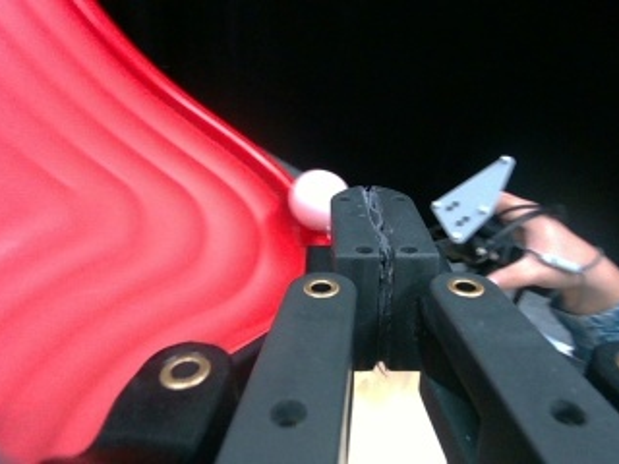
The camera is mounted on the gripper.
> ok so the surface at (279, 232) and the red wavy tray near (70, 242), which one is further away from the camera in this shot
the surface at (279, 232)
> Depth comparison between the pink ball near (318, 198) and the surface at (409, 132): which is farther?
the surface at (409, 132)
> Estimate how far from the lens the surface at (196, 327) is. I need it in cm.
18.6 cm
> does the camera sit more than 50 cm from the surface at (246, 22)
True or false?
true
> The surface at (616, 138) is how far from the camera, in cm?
73.0 cm
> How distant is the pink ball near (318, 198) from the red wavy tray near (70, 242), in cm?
10.9 cm
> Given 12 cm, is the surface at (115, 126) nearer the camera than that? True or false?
false
